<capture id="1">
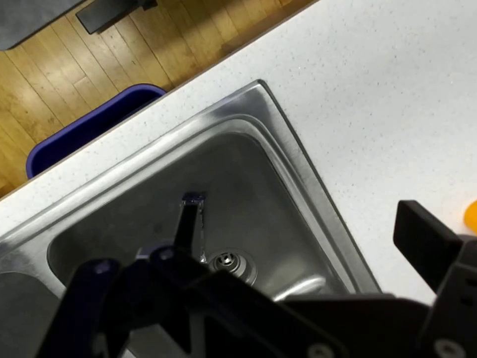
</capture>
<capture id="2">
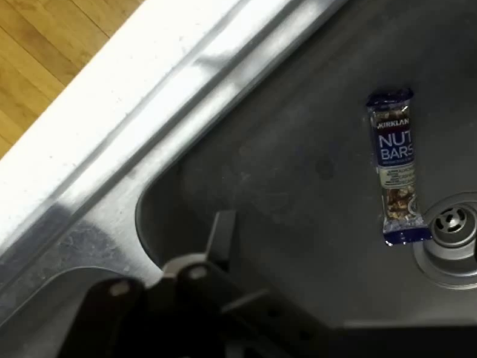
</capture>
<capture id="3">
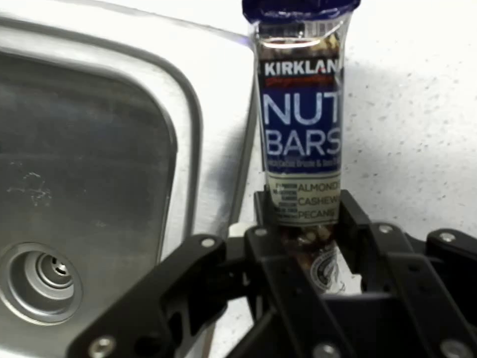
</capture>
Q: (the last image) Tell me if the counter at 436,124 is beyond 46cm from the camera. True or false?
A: False.
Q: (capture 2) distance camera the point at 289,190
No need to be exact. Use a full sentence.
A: The camera sees the point at 289,190 at a depth of 45cm.
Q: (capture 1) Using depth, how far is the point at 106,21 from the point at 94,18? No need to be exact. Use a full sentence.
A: From the point at 106,21 to the point at 94,18 it is 3cm.
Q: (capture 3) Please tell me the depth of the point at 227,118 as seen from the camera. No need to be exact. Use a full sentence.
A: The picture puts the point at 227,118 at a depth of 23cm.
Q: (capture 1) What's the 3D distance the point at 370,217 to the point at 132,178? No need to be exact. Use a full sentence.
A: The point at 132,178 lies at a distance from the point at 370,217 of about 37cm.
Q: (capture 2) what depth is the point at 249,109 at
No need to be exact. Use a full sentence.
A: The point at 249,109 has a depth from the camera of 41cm.
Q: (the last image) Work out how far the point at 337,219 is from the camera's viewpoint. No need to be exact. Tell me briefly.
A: The point at 337,219 sits 15cm from the camera.
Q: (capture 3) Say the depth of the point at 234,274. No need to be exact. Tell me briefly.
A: Measured from the camera, the point at 234,274 is 12cm away.
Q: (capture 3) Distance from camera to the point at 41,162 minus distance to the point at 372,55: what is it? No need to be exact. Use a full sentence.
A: The depth gap between the point at 372,55 and the farther point at 41,162 is 19cm.
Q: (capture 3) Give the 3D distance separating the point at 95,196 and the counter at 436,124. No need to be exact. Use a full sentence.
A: The straight-line distance between the point at 95,196 and the counter at 436,124 is 34cm.
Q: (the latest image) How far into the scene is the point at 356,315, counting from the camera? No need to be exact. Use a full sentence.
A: The camera sees the point at 356,315 at a depth of 9cm.
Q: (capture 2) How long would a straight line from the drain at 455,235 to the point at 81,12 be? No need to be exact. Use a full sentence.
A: Measured in 3D, the distance from the drain at 455,235 to the point at 81,12 is 103cm.
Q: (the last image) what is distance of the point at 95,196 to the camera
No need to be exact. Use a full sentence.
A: Looking through the camera, the point at 95,196 is about 40cm away.
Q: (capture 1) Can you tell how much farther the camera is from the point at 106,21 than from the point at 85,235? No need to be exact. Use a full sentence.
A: From the viewpoint, the point at 106,21 is farther than the point at 85,235 by approximately 50cm.
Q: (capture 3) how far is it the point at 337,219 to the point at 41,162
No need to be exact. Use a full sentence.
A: Taking depth into account, the point at 337,219 and the point at 41,162 are 36cm apart.
